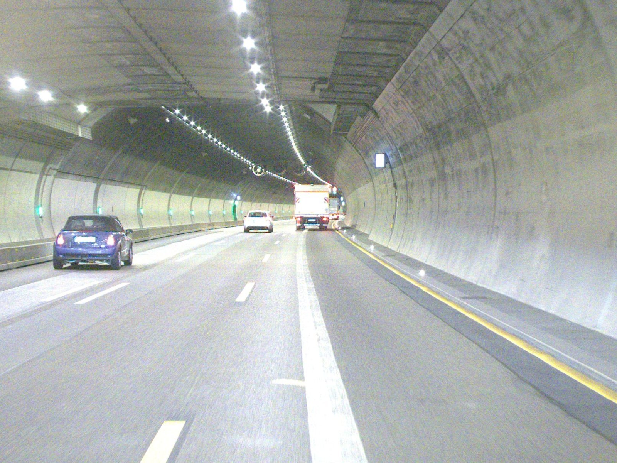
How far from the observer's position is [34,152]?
5506 cm

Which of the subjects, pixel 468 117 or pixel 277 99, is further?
pixel 277 99

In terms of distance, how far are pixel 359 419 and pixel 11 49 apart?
71.9 feet

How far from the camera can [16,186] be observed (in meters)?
54.5

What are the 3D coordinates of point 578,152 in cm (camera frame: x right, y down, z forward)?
(378, -110, 1841)

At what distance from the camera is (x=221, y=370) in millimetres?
12772

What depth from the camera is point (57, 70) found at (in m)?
34.5

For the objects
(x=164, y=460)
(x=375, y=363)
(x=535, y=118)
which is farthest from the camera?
(x=535, y=118)

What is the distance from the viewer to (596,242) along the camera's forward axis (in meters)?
17.1

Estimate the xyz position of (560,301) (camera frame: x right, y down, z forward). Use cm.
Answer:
(352, 97, 1840)

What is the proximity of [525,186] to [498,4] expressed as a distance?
4586 millimetres

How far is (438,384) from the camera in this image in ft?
38.8

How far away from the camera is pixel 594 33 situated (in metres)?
15.7

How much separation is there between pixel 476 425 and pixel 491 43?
12.9m

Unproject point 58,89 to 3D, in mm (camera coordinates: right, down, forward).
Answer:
(-7434, -4196, 39360)

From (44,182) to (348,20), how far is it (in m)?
36.7

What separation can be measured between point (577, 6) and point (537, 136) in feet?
18.4

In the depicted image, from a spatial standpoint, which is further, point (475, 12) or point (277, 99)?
point (277, 99)

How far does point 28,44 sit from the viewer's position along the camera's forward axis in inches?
1159

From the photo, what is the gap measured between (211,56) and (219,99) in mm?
13229

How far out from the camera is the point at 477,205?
29612mm

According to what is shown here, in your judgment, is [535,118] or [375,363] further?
[535,118]

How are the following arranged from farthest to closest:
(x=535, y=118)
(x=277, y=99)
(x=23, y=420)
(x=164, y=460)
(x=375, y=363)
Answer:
(x=277, y=99), (x=535, y=118), (x=375, y=363), (x=23, y=420), (x=164, y=460)
